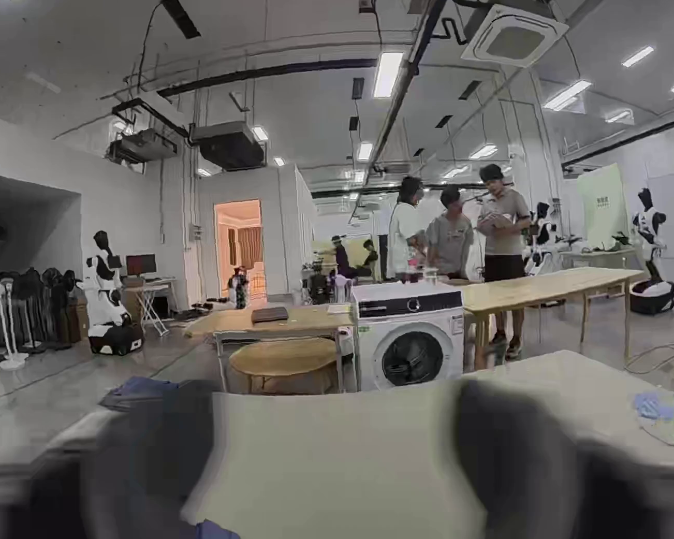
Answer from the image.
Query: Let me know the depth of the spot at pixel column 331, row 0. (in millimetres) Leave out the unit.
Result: 3514
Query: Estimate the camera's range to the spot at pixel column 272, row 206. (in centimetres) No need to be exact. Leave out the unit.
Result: 636
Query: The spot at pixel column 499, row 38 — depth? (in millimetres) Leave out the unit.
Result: 2218
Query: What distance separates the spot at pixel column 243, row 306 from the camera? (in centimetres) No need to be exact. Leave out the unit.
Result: 378
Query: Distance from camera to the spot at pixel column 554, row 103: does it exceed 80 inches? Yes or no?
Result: yes
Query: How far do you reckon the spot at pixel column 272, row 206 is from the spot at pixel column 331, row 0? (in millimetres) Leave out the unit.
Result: 4400
